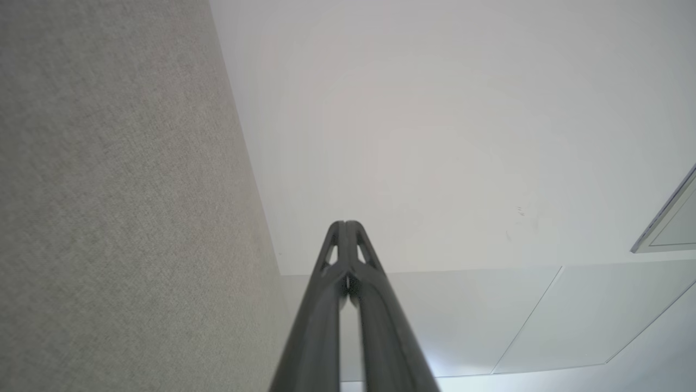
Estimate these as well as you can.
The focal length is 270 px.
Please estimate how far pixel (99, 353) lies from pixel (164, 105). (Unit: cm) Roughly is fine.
Roughly 18 centimetres.
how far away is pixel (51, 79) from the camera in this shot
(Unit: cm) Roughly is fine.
Roughly 13 centimetres.
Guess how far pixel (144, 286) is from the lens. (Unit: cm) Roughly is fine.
Roughly 19 centimetres.
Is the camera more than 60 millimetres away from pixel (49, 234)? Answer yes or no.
Yes.
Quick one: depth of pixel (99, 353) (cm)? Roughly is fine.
Roughly 16 centimetres.
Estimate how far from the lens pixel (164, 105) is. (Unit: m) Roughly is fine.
Roughly 0.22 metres.
